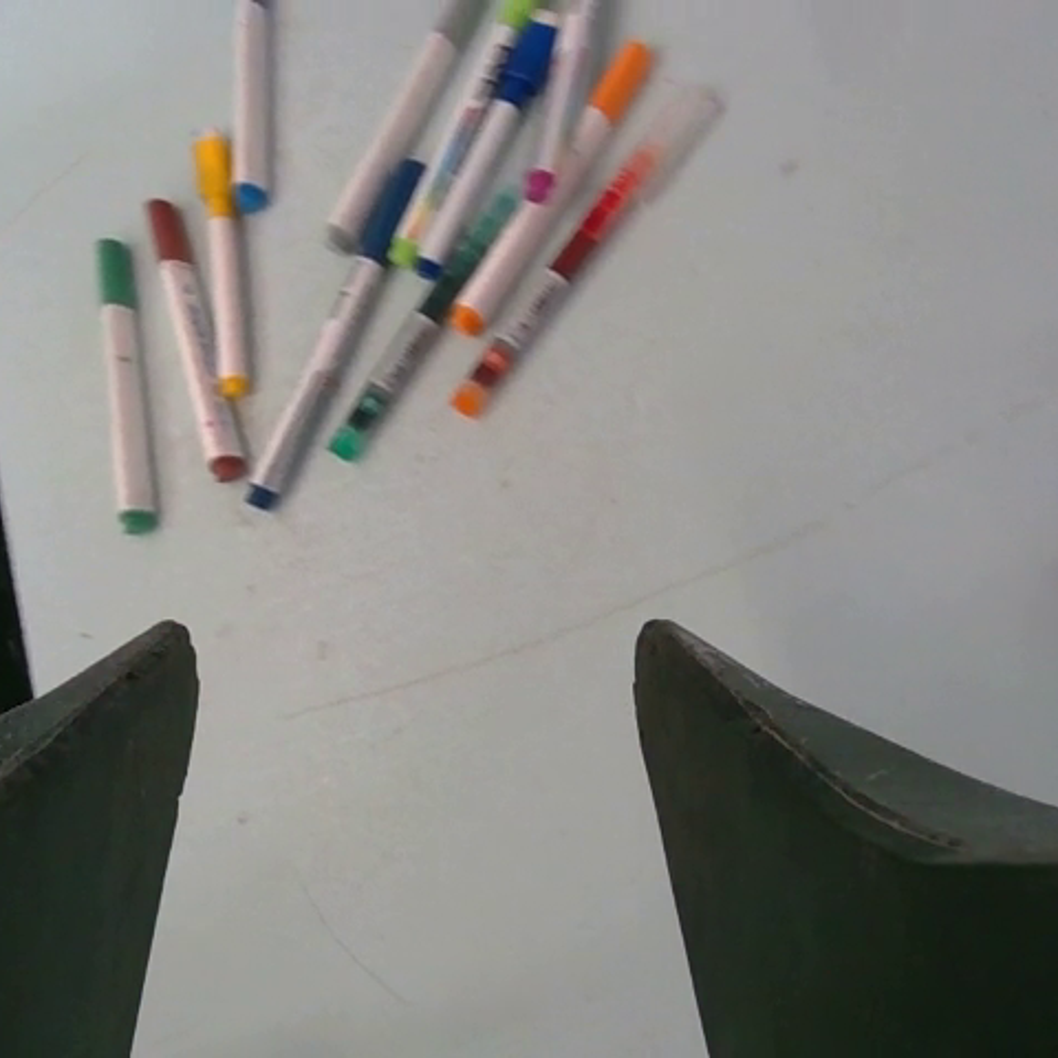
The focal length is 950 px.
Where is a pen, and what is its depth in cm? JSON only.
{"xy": [340, 336], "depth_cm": 34.5}
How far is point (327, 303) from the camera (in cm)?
36.0
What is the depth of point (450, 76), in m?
0.366
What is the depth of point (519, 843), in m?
0.301
